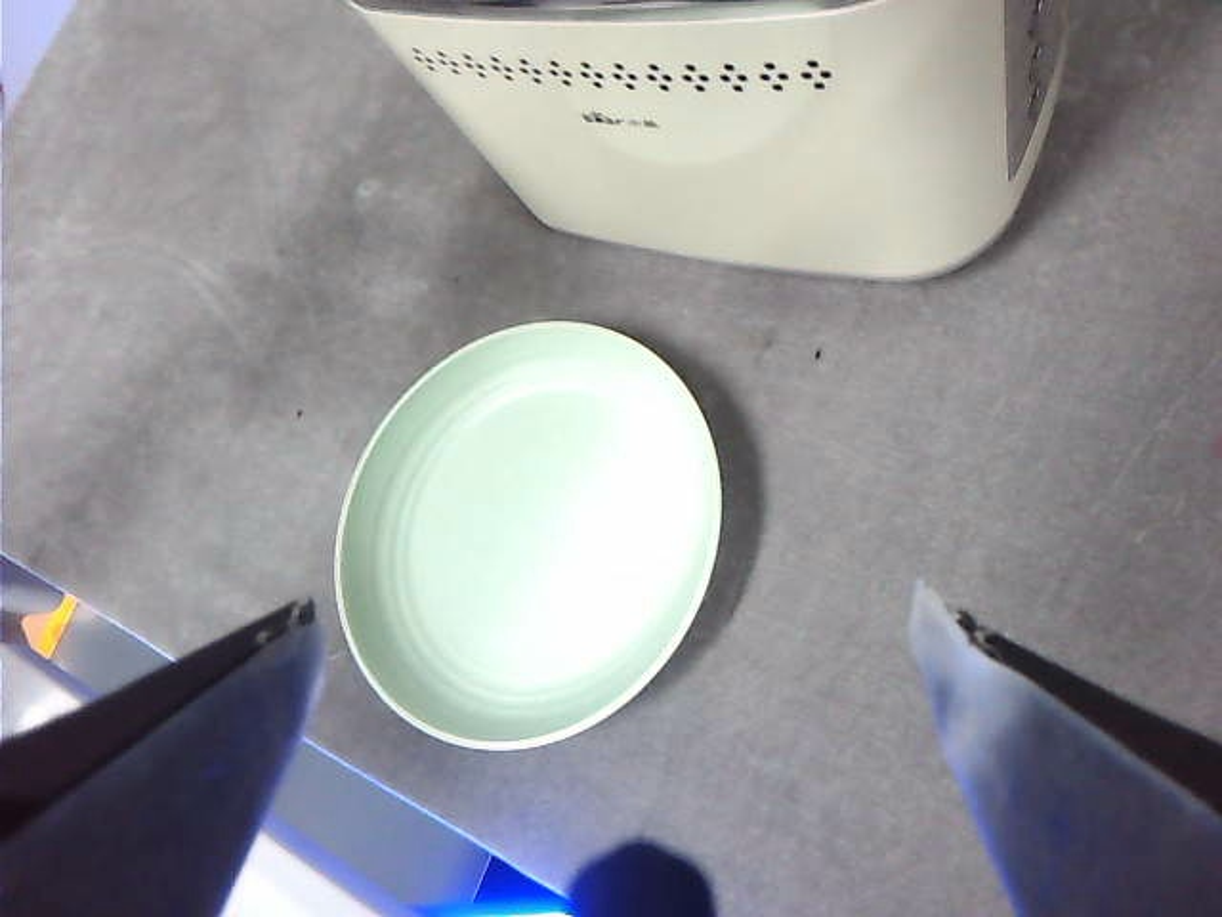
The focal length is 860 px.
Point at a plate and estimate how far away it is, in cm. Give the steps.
Location: (531, 532)
Opposite edges: (424, 730), (634, 340)
Apparent span = sqrt((634 - 424)^2 + (730 - 340)^2) = 443 px
Physical span ≈ 19.8 cm
Depth = focal length * physical span / apparent span = 860 * 19.8 / 443 = 38.4 cm
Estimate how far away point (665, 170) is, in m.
0.339
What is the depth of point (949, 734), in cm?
12.1
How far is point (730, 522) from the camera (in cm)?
37.7
